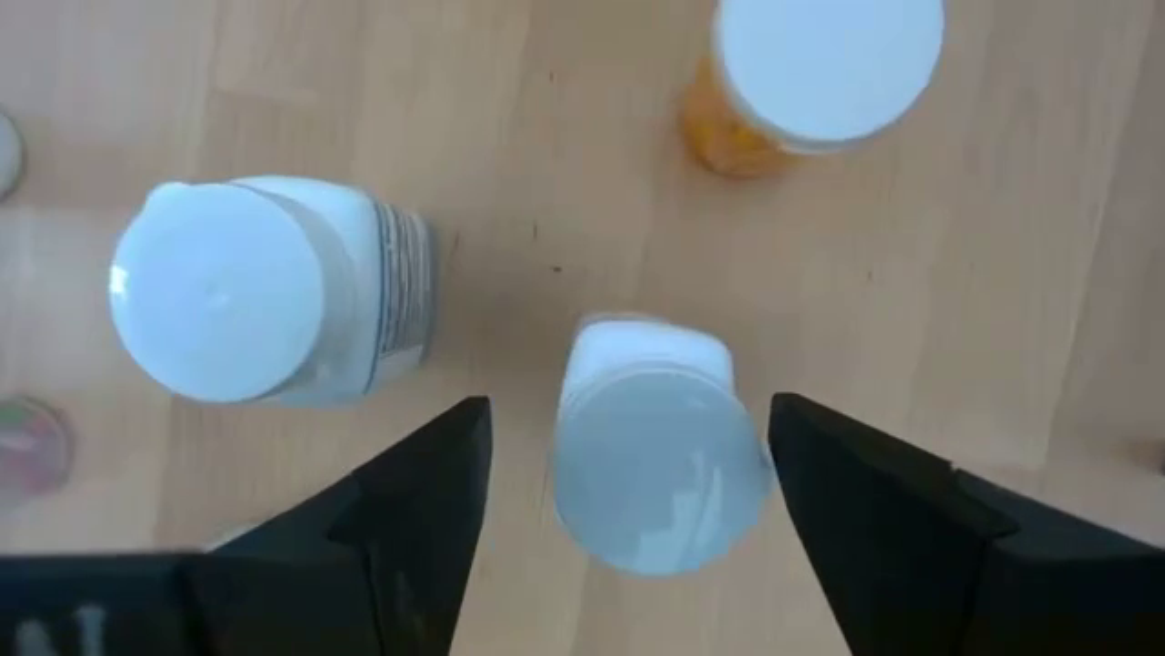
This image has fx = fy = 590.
open gripper how much for the round cap at <215, 272>?
1. 2.1 cm
2. 3.7 cm
3. 1.2 cm
2. 3.7 cm

How far from the camera would you say the white bottle at <273, 270> is?
1. 3.1 cm
2. 4.6 cm
3. 10.2 cm
4. 6.9 cm
3. 10.2 cm

From where this photo was taken, how far away is the round cap at <215, 272>?
1. 4.9 cm
2. 10.2 cm
3. 3.4 cm
4. 7.1 cm
2. 10.2 cm

So how far is the round cap at <215, 272> from the white bottle at <273, 270>?
1.0 cm.

